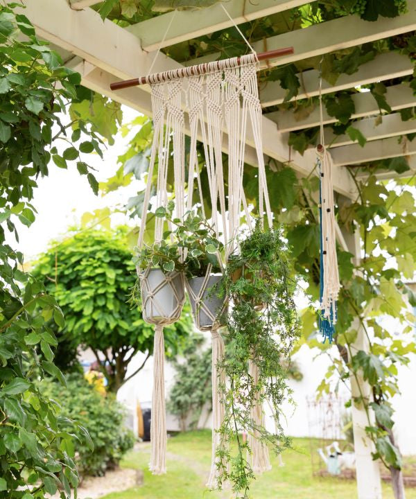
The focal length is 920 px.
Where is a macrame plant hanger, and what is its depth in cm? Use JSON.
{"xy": [207, 115], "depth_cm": 230.7}
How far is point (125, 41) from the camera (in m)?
2.581
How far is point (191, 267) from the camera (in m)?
2.230
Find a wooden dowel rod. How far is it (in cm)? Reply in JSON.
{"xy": [200, 69], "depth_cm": 231.1}
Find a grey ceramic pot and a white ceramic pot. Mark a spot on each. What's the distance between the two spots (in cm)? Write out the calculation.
Grey ceramic pot: at (206, 300), depth: about 215.1 cm
White ceramic pot: at (161, 296), depth: about 217.9 cm
Gap in the image plane: about 10.6 cm
Depth gap = 217.9 - 215.1 = 2.8 cm
Distance = sqrt(gap in the image plane^2 + depth gap^2) = sqrt(10.6^2 + 2.8^2) = 11.0 cm
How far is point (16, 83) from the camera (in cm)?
197.1
